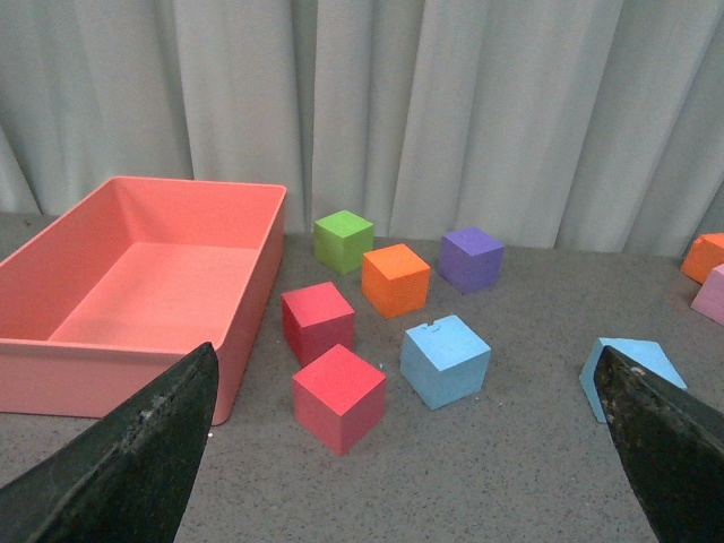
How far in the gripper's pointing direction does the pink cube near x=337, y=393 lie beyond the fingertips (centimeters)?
Roughly 20.1 cm ahead of the tips.
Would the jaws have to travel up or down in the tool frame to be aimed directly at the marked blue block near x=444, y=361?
It's down.
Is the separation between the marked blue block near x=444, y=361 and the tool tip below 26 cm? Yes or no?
no
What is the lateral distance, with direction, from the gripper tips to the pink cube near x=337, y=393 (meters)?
Something like 0.028 m to the left.
